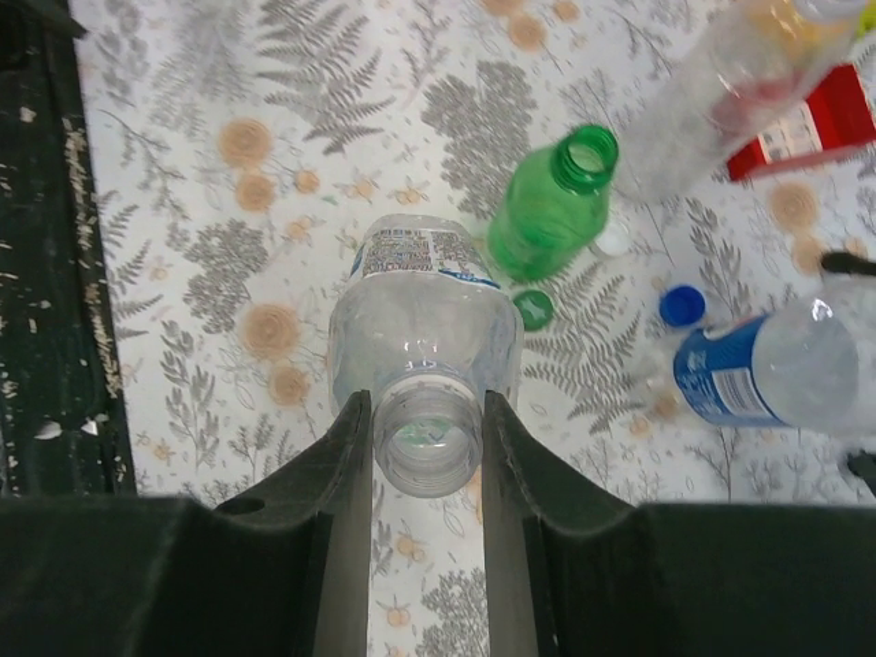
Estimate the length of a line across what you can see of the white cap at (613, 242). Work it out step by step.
Physical size ≈ 2.9 cm
Opposite edges: (603, 256), (626, 227)
Size in the image = sqrt((626 - 603)^2 + (256 - 227)^2) = 37 px
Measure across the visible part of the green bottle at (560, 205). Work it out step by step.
Physical size ≈ 5.7 cm
Opposite edges: (519, 164), (593, 238)
Size in the image = sqrt((593 - 519)^2 + (238 - 164)^2) = 105 px
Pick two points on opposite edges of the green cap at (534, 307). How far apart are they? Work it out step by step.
Physical size ≈ 2.8 cm
Opposite edges: (527, 290), (543, 326)
Size in the image = sqrt((543 - 527)^2 + (326 - 290)^2) = 39 px
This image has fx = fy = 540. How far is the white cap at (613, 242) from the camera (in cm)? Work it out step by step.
Depth = focal length * physical size / size in the image = 540 * 2.9 / 37 = 42.3 cm
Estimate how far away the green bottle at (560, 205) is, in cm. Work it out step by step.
Depth = focal length * physical size / size in the image = 540 * 5.7 / 105 = 29.3 cm
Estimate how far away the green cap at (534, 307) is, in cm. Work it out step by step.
Depth = focal length * physical size / size in the image = 540 * 2.8 / 39 = 38.8 cm
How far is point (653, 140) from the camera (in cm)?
35.1
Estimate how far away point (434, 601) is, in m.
0.368
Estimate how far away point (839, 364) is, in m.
0.209
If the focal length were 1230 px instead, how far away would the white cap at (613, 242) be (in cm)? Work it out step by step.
Depth = focal length * physical size / size in the image = 1230 * 2.9 / 37 = 96.4 cm
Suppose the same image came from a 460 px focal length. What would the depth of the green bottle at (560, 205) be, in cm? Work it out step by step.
Depth = focal length * physical size / size in the image = 460 * 5.7 / 105 = 25.0 cm
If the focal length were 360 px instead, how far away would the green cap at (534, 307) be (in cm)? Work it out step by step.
Depth = focal length * physical size / size in the image = 360 * 2.8 / 39 = 25.8 cm
